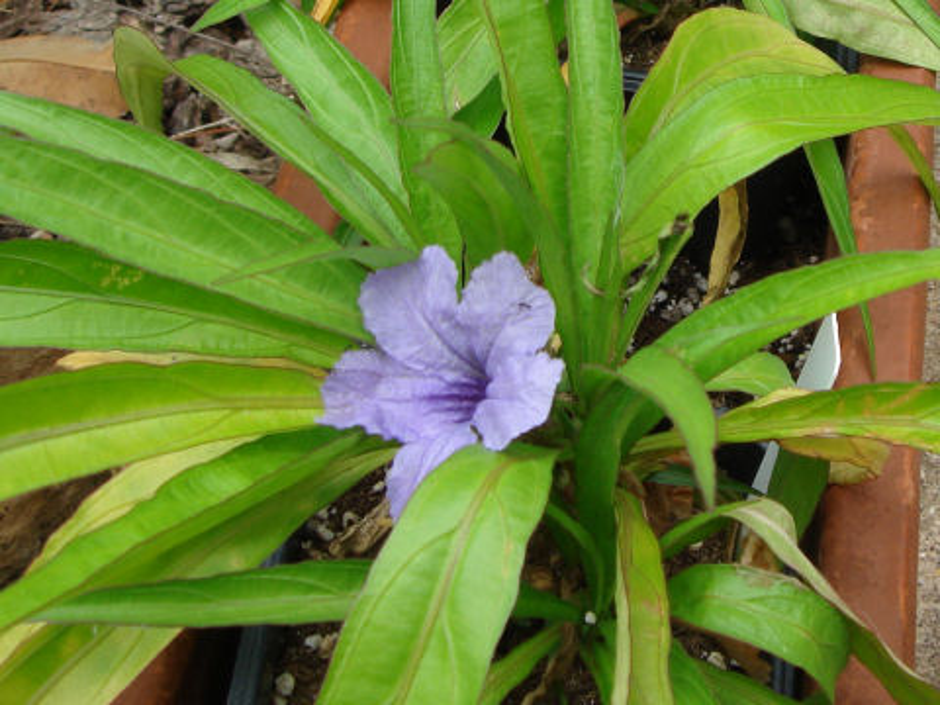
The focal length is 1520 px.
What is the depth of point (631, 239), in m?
0.355
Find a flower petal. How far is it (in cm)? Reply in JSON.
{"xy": [396, 398], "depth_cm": 32.2}
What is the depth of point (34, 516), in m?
0.444
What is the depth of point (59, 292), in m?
0.335
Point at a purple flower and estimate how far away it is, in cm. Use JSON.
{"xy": [445, 363], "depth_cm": 32.2}
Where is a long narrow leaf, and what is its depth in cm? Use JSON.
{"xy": [226, 600], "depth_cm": 31.4}
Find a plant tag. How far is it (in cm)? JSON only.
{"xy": [807, 380], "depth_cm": 37.8}
